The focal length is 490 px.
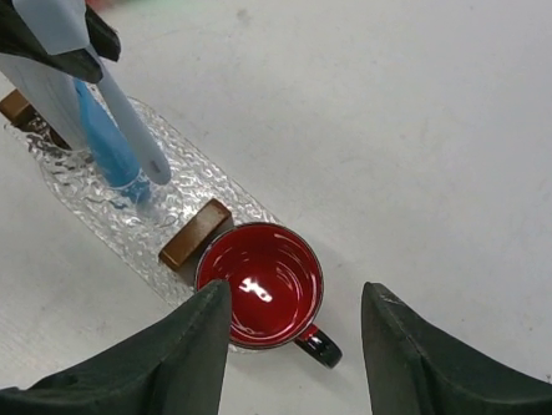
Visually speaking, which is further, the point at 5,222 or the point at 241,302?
the point at 5,222

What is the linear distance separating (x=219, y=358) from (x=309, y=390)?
0.30m

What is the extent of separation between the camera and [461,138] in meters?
0.47

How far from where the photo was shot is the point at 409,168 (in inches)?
18.25

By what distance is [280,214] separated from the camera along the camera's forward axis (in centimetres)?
44.6

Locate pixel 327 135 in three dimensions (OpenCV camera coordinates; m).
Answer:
(0.049, -0.069, 0.472)

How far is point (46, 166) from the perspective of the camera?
0.41 metres

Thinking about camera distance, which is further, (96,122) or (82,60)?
(96,122)

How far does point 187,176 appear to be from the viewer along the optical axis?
1.473 feet

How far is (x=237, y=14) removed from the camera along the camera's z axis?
51.1 centimetres

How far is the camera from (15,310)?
415 mm

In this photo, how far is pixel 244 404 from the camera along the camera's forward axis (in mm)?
395

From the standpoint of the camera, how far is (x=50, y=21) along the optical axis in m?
0.15

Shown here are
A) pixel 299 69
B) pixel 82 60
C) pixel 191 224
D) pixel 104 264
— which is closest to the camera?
pixel 82 60

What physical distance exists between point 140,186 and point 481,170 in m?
0.31

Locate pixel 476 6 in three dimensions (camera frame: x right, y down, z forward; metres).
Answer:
(0.217, -0.216, 0.524)

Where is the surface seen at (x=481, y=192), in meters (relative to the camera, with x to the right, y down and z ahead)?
(0.196, -0.014, 0.457)

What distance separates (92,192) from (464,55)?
389mm

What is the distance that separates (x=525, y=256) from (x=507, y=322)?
2.56 inches

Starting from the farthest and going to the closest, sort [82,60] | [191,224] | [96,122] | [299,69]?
[299,69] > [191,224] > [96,122] > [82,60]

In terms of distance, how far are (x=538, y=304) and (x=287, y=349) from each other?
9.09 inches

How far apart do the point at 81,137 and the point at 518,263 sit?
389mm
